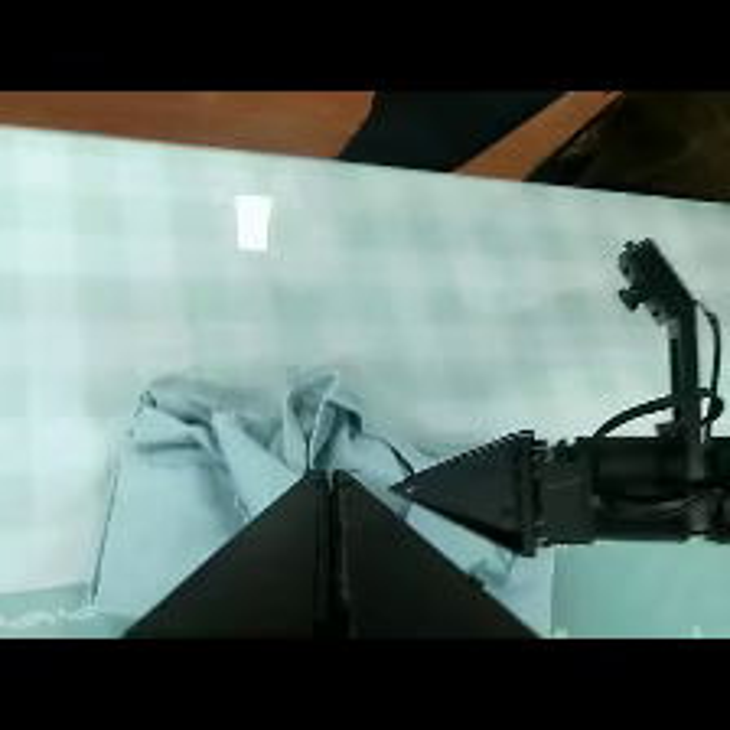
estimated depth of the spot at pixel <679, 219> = 92.3 cm
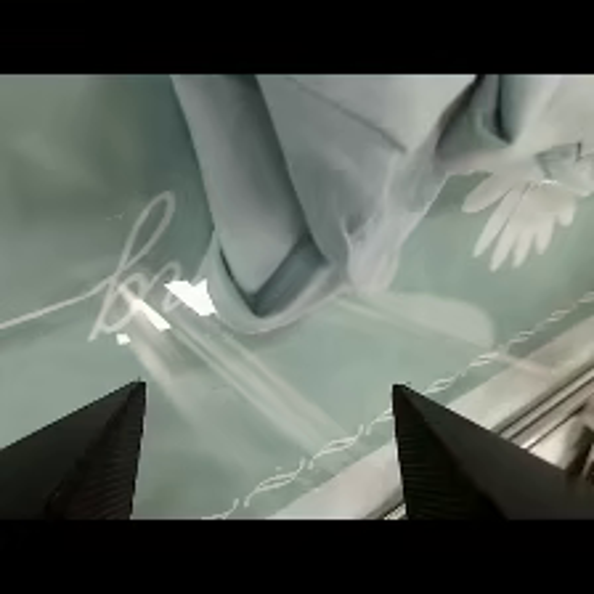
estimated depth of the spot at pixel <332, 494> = 29.8 cm
